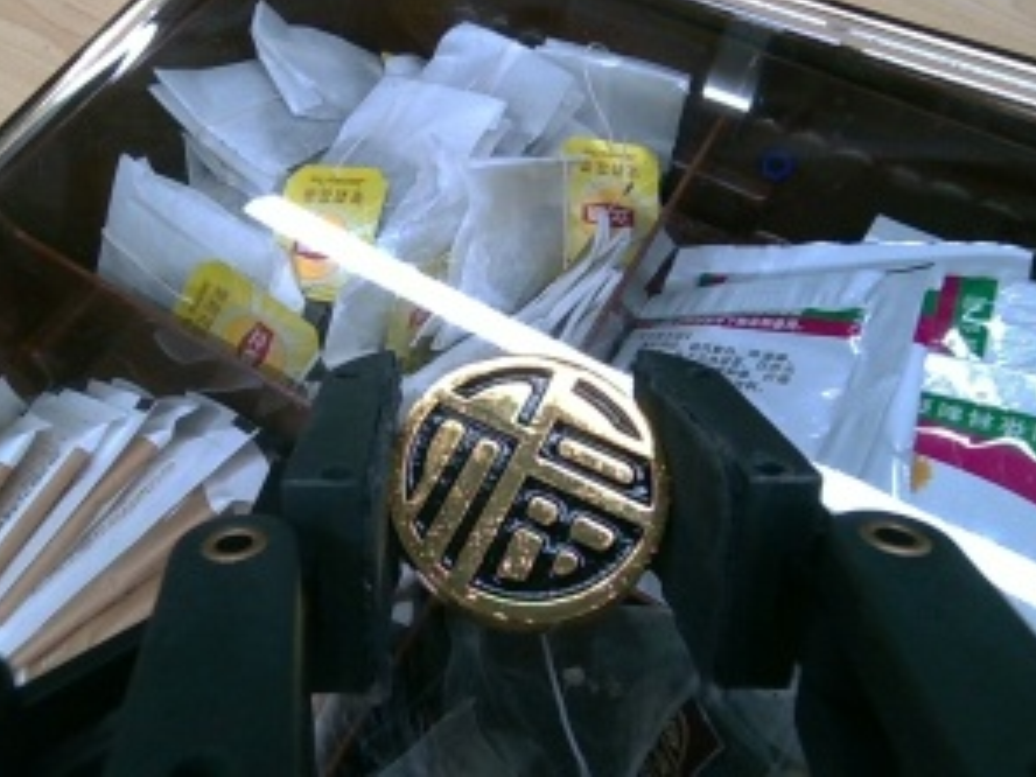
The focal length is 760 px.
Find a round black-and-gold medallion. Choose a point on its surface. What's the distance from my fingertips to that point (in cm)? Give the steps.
Where the fingertips would meet: at (510, 401), depth ≈ 11.2 cm
Round black-and-gold medallion: at (526, 481), depth ≈ 8.8 cm
Forward = object depth − fingertip depth = 8.8 − 11.2 = -2.4 cm
Right of the fingertips ≈ 0.0 cm
Down from the fingertips ≈ 0.8 cm
Straight-line distance = √(forward² + right² + down²) = √((-2.4)² + 0.0² + 0.8²) = 2.5 cm
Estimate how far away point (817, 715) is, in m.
0.070
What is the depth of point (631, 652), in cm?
11.6
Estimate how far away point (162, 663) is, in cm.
5.4
